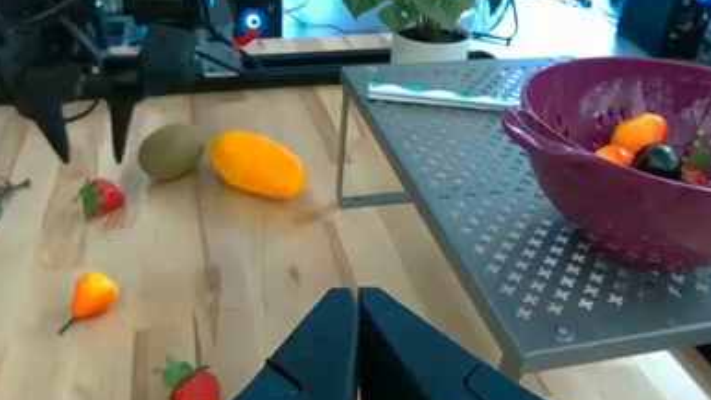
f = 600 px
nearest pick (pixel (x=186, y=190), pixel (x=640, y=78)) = Pixel (x=640, y=78)
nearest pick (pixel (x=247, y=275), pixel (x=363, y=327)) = Pixel (x=363, y=327)
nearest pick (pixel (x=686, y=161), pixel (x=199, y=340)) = Pixel (x=686, y=161)
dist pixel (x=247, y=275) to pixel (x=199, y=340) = 3.0 inches
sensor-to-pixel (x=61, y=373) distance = 15.3 inches
